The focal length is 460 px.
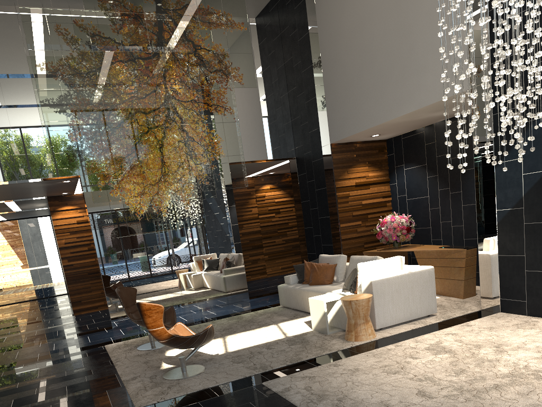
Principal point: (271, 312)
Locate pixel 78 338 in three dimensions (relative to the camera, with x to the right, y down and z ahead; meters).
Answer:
(-3.42, 0.45, 8.11)

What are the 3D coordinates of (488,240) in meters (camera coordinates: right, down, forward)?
(2.78, -0.93, 5.83)

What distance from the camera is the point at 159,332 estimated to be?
15.9 feet

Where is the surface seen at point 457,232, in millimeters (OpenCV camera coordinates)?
(3224, -1396, 7886)

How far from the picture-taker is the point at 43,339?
8530 millimetres

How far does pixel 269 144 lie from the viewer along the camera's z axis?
9.44 meters

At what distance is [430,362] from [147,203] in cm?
538

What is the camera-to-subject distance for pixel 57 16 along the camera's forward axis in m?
6.81

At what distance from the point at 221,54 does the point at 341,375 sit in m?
6.32

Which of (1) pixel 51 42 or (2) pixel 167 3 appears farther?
(2) pixel 167 3

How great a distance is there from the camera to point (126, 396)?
15.6 ft

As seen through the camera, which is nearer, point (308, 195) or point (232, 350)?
point (232, 350)

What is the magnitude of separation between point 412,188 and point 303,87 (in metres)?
2.89

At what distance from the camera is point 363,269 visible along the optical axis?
5880mm

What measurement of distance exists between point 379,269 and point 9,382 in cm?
504

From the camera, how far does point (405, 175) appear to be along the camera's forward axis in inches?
344

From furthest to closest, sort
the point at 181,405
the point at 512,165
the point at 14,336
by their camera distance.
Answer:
the point at 14,336
the point at 512,165
the point at 181,405

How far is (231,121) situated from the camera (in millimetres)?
8104

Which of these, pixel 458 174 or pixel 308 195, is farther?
pixel 308 195

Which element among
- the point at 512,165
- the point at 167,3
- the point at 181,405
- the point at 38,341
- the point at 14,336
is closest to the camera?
the point at 181,405

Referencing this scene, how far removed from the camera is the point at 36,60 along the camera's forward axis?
6761 millimetres

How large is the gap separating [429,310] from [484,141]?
219 cm

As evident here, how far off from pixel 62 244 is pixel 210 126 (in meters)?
4.96
